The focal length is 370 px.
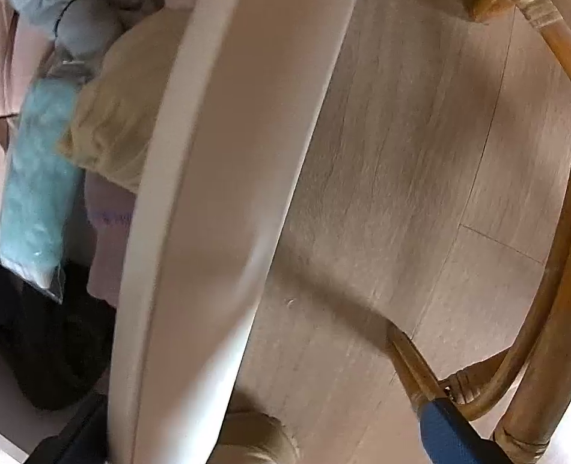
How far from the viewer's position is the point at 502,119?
0.292 metres

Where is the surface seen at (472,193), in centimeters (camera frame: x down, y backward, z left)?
(-4.0, -30.9, -17.1)

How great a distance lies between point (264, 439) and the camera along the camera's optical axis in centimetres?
34.6

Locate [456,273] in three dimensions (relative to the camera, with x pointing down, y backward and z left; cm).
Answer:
(3.5, -32.3, -16.3)

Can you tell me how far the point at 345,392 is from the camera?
1.191 ft

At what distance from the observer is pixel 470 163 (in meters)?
0.305

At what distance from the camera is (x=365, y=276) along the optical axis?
338 mm

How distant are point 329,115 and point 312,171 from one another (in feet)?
0.178

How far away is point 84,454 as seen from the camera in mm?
72

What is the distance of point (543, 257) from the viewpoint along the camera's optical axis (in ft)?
0.999

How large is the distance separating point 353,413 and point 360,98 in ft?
1.060

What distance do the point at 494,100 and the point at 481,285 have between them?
7.03 inches

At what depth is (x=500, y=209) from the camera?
0.306 metres

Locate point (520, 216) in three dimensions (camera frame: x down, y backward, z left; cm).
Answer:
(-2.3, -30.3, -22.4)

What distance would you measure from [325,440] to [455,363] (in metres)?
0.174

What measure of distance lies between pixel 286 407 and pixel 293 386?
3.0 cm

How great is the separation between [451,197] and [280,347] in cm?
22.2

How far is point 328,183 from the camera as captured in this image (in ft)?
1.079
